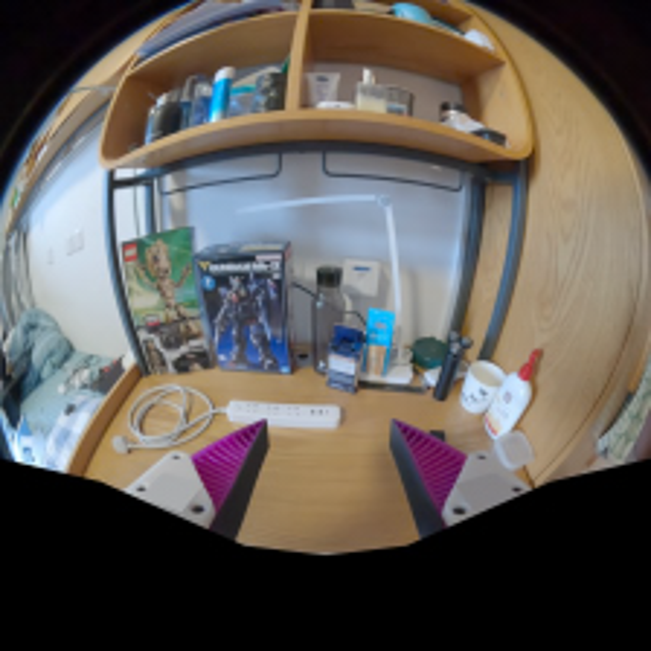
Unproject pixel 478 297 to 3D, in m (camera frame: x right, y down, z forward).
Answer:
(0.407, -0.072, 0.592)

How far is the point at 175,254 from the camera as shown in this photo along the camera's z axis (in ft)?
1.575

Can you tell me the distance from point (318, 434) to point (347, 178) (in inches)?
22.81

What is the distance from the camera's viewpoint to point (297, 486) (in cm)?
35.0

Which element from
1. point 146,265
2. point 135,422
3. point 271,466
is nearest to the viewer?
point 271,466

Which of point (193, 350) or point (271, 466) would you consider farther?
point (193, 350)

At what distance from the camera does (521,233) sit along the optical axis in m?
0.370

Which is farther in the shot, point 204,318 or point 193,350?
point 193,350

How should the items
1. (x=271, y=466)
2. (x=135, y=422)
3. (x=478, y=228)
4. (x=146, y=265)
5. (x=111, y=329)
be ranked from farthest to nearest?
(x=111, y=329), (x=478, y=228), (x=146, y=265), (x=135, y=422), (x=271, y=466)

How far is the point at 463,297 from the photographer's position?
639 mm

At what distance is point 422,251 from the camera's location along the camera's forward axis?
2.068ft

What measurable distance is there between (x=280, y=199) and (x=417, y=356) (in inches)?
21.05

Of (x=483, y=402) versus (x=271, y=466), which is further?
(x=483, y=402)

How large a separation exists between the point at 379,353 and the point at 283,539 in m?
0.418

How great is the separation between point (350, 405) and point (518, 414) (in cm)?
35.4

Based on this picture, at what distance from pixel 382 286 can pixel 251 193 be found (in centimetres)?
42.8

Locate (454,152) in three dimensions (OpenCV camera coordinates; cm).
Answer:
(25.1, -33.5, 35.9)

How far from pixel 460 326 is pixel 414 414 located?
33.7cm

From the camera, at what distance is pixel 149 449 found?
0.367m

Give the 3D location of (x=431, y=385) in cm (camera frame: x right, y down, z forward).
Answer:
(25.1, 14.4, 55.9)

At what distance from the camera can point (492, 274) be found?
1.687 ft

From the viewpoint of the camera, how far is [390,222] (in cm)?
45.9

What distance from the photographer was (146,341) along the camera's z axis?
53.0 cm
